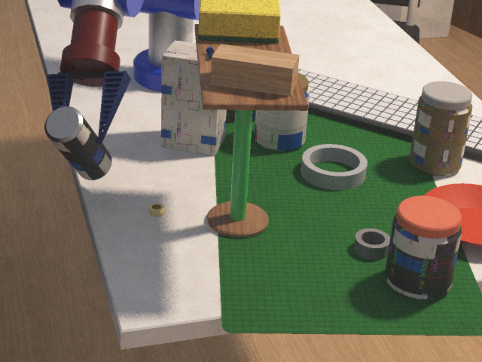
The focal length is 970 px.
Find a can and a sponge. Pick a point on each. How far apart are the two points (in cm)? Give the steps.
Can: pixel (77, 142), depth ≈ 128.3 cm
Sponge: pixel (239, 20), depth ≈ 126.7 cm
Offset in the image plane ≈ 26.5 cm
Depth offset = 128.3 − 126.7 = 1.6 cm
Distance = √(offset in the image plane² + depth offset²) = √(26.5² + 1.6²) = 26.5 cm
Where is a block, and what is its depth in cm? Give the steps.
Location: (254, 69)
Edge pixels: (211, 64), (296, 75)
Span in pixels = √((296 − 211)² + (75 − 64)²) = 86 px
Physical span ≈ 10.1 cm
Distance from the camera = focal length × physical span ÷ span in pixels = 970 × 10.1 ÷ 86 = 113.9 cm
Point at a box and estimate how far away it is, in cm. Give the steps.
Location: (186, 104)
Edge pixels: (193, 43), (193, 151)
Span in pixels = 151 − 43 = 108 px
Physical span ≈ 16.7 cm
Distance from the camera = focal length × physical span ÷ span in pixels = 970 × 16.7 ÷ 108 = 150.0 cm
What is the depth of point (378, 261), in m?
1.287
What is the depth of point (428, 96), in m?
1.440
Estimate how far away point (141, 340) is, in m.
1.154
